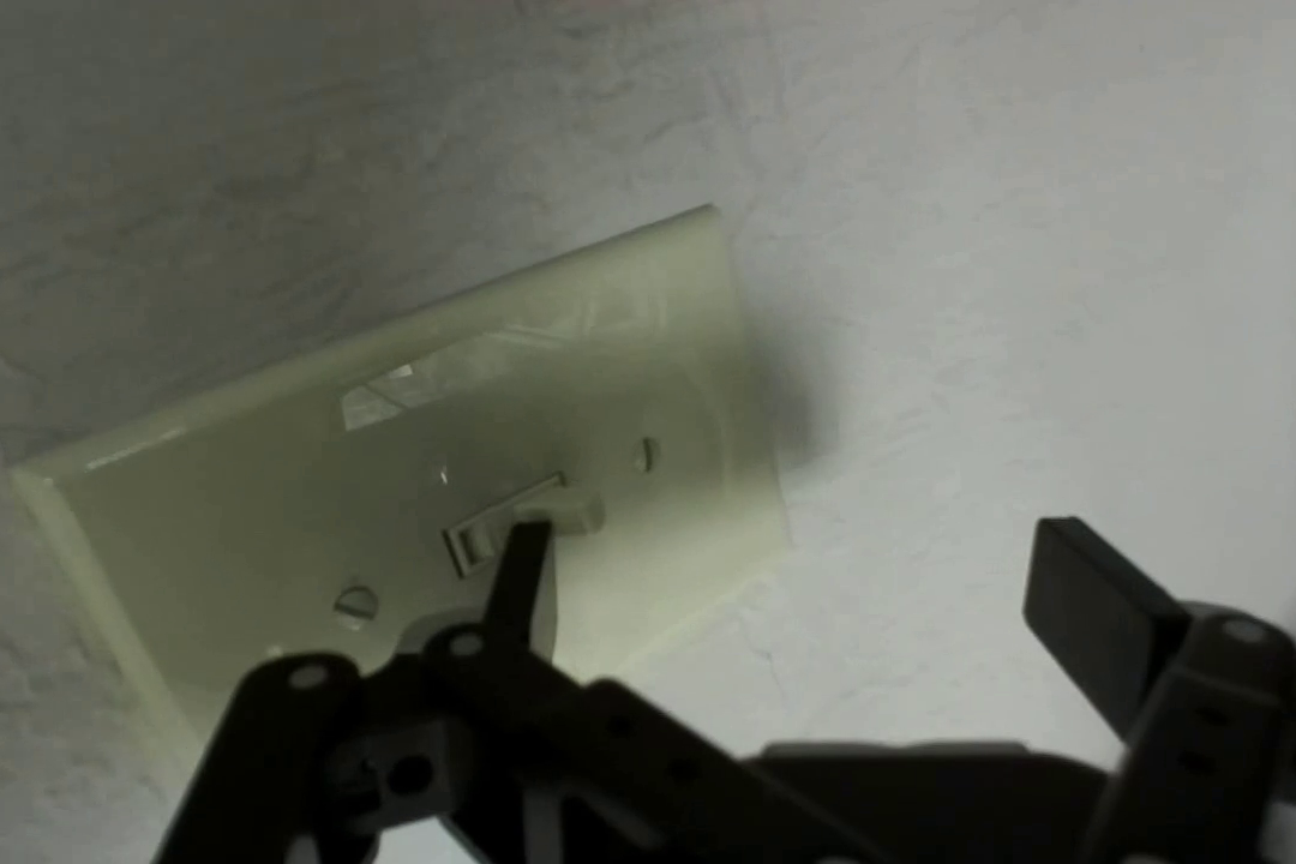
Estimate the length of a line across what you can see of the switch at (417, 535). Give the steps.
Actual span: about 12.5 cm
Endpoints: (112, 652), (761, 404)
Span in pixels = sqrt((761 - 112)^2 + (652 - 404)^2) = 695 px
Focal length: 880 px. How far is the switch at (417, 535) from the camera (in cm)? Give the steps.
Depth = focal length * actual span / span in pixels = 880 * 12.5 / 695 = 15.8 cm
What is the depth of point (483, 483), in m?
0.15
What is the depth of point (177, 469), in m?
0.13
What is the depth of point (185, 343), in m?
0.13
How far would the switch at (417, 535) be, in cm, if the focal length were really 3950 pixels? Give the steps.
Depth = focal length * actual span / span in pixels = 3950 * 12.5 / 695 = 71.0 cm
